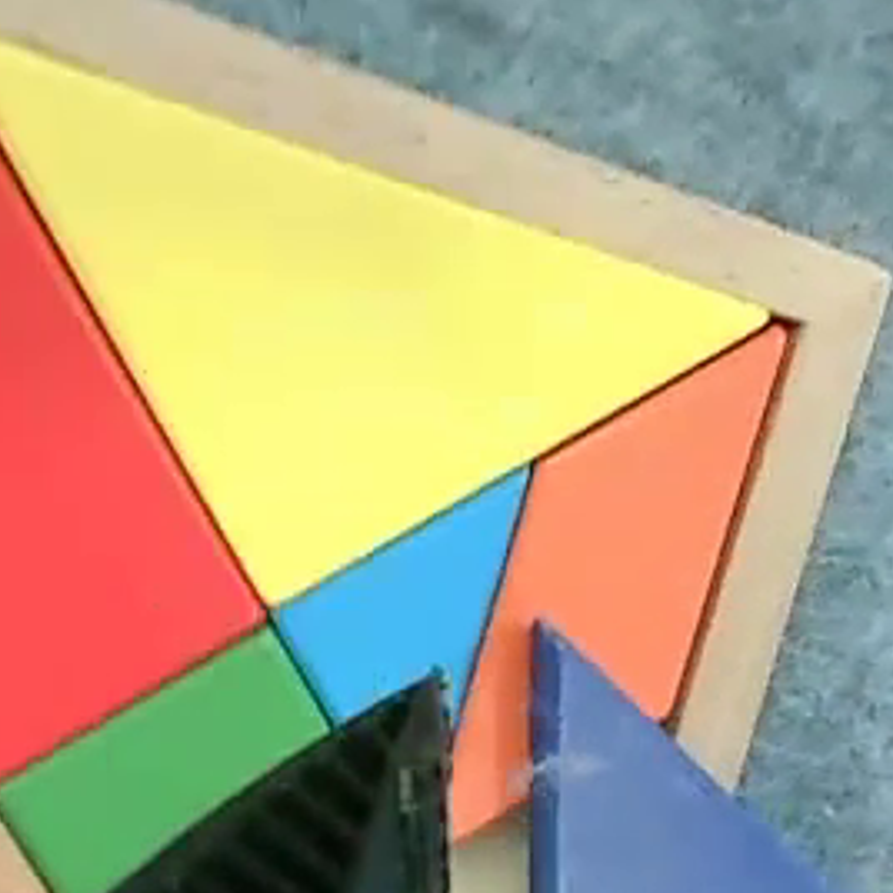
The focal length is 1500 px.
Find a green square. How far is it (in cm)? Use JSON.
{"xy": [151, 764], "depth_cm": 16.7}
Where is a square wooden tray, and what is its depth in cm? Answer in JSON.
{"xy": [818, 418], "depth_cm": 18.4}
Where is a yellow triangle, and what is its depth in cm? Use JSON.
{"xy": [304, 304], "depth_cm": 16.5}
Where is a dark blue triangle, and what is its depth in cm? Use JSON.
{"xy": [651, 854], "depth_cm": 18.0}
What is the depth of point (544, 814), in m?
0.18
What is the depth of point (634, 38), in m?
0.18
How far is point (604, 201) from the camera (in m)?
0.17
